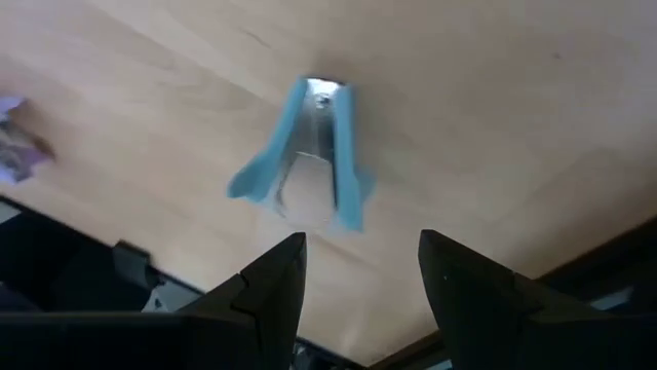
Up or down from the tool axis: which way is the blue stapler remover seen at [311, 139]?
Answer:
Up.
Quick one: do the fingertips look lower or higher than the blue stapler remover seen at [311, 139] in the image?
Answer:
Lower.
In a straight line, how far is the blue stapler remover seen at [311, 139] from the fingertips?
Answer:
About 39 mm.
